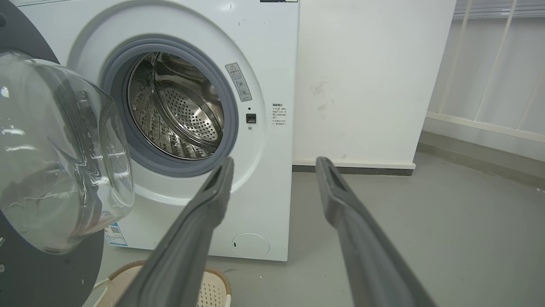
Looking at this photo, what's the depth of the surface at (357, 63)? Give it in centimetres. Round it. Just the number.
94

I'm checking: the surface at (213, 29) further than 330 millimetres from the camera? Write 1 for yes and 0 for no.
1

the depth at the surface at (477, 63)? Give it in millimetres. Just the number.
1225

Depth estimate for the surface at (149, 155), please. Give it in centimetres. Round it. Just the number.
58

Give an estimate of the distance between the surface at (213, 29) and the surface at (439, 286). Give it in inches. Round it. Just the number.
36

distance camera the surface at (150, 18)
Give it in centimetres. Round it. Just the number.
41

